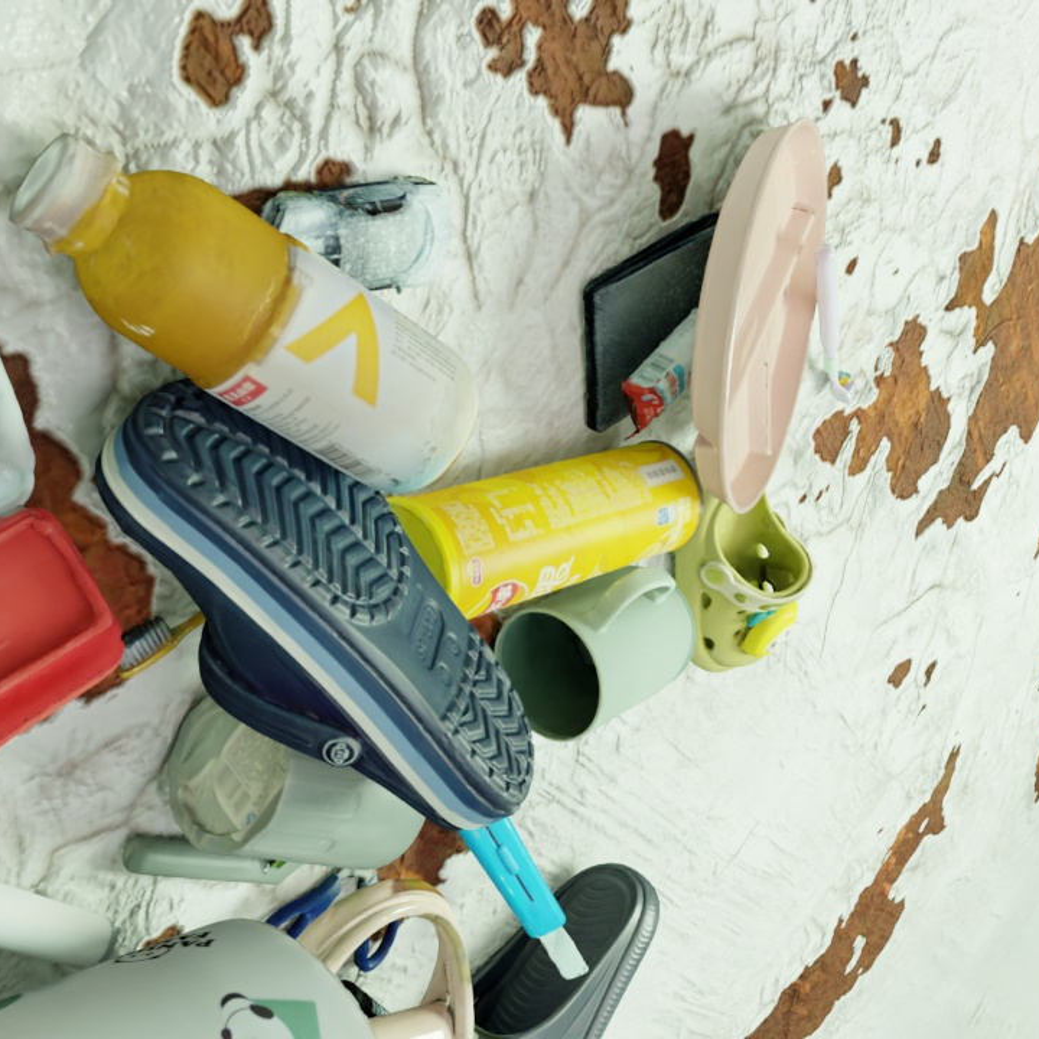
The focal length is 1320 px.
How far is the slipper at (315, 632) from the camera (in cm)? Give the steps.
Edges: (161, 384), (469, 828)
True span across the view ≈ 23.7 cm
Apparent span = √((469 − 161)² + (828 − 384)²) = 540 px
Depth = focal length × true span ÷ apparent span = 1320 × 23.7 ÷ 540 = 57.9 cm
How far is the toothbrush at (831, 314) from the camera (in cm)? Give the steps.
Edges: (820, 249), (846, 406)
True span across the view ≈ 10.7 cm
Apparent span = √((846 − 820)² + (406 − 249)²) = 159 px
Depth = focal length × true span ÷ apparent span = 1320 × 10.7 ÷ 159 = 88.8 cm
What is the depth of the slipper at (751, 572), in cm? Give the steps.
Edges: (708, 495), (710, 672)
True span across the view ≈ 12.2 cm
Apparent span = √((710 − 708)² + (672 − 495)²) = 177 px
Depth = focal length × true span ÷ apparent span = 1320 × 12.2 ÷ 177 = 91.0 cm
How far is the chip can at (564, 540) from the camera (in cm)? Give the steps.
Edges: (422, 560), (702, 498)
True span across the view ≈ 15.6 cm
Apparent span = √((702 − 422)² + (560 − 498)²) = 287 px
Depth = focal length × true span ÷ apparent span = 1320 × 15.6 ÷ 287 = 71.7 cm
